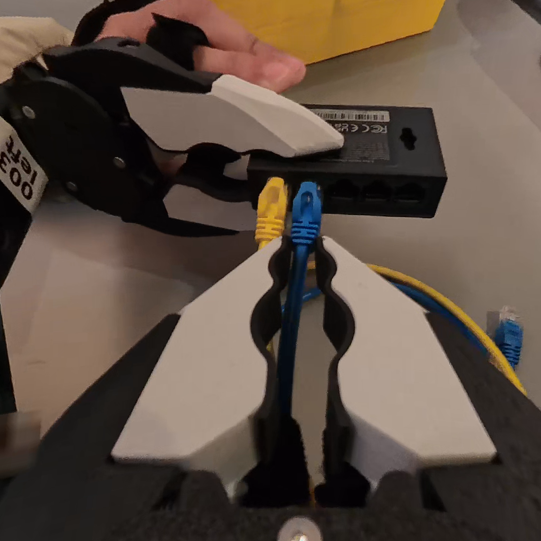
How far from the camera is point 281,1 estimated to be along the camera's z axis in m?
0.31

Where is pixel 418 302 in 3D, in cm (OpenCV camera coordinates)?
(10.7, 2.3, 26.0)

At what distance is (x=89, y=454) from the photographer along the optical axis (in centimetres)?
6.7

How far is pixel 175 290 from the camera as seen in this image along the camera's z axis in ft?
0.89

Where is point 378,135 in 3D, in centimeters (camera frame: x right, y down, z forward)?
(4.9, -6.0, 16.6)

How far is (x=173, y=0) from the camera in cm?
17.0

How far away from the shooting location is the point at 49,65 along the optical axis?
0.17 m

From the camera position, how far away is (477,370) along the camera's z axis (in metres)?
0.07

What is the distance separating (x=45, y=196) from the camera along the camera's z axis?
1.029 feet

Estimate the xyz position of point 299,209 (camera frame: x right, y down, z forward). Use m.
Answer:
(0.012, -0.023, 0.148)

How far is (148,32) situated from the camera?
164 mm

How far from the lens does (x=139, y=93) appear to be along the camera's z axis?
161 mm

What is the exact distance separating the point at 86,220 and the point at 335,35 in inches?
10.95
